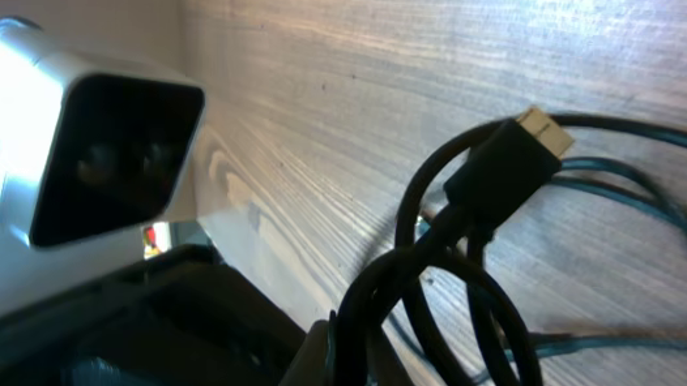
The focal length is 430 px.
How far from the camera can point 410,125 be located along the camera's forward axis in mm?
283

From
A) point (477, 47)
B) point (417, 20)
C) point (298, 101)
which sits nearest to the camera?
point (477, 47)

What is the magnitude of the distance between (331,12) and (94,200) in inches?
11.11

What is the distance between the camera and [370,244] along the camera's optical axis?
0.352 meters

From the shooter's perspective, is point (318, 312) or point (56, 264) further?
point (318, 312)

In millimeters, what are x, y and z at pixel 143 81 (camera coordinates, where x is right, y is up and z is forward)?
(-46, 26, 97)

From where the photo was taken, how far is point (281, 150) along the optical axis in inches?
18.41

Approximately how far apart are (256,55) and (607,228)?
1.310 feet

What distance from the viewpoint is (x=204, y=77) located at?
665 mm

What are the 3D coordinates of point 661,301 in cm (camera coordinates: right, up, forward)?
(13.3, -4.6, 17.5)

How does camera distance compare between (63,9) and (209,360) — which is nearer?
(209,360)

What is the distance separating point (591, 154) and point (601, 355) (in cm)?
9.7

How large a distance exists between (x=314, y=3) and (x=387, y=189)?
173 millimetres

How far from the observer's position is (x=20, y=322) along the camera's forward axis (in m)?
0.100

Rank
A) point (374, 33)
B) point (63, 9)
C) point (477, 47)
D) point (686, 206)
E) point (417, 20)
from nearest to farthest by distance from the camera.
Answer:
point (686, 206) → point (477, 47) → point (417, 20) → point (374, 33) → point (63, 9)

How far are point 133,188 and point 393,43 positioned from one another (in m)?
0.217

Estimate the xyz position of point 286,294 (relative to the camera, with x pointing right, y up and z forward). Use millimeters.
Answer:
(-71, -127, 535)

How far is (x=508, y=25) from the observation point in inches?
8.22

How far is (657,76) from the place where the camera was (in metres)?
0.160

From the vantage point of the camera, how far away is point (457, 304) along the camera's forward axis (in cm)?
27.8

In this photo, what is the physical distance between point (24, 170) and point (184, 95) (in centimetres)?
4.0

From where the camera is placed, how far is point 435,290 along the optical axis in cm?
29.4

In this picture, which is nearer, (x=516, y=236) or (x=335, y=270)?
(x=516, y=236)
